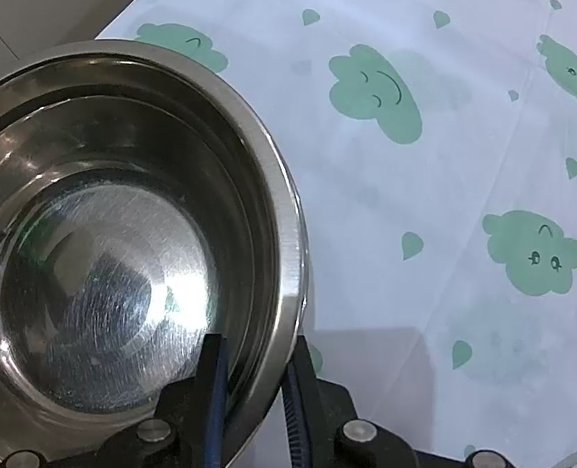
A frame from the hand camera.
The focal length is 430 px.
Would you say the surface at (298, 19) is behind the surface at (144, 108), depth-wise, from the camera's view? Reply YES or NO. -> YES
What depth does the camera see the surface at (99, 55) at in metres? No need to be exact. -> Around 0.14 m
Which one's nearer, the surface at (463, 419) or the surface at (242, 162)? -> The surface at (242, 162)
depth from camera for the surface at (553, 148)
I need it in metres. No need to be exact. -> Around 0.22 m
